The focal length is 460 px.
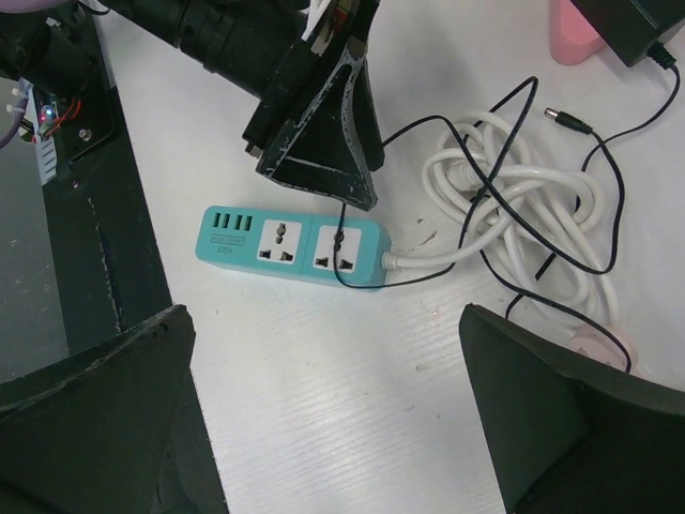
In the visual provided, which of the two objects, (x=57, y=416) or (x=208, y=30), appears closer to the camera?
(x=57, y=416)

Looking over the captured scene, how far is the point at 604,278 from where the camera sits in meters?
0.31

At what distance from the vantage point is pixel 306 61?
0.24 meters

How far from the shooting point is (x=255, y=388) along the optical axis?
37.6 cm

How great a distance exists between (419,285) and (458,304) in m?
0.03

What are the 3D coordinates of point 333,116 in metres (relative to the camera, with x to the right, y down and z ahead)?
(-0.005, -0.080, 0.265)

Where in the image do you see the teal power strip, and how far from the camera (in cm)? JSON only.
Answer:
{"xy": [294, 248], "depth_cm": 35.7}

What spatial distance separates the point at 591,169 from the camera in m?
0.33

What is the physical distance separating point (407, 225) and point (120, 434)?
0.963ft

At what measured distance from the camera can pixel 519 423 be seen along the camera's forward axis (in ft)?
0.35

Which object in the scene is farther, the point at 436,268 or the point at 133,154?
the point at 133,154

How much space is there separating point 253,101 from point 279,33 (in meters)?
0.20

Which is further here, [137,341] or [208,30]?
[208,30]

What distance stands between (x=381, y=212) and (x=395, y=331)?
0.10 m

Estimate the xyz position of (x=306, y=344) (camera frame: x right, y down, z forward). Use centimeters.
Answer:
(-2.9, 7.0, 37.1)

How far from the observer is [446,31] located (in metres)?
0.39

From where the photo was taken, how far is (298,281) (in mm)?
385

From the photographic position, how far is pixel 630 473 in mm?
67
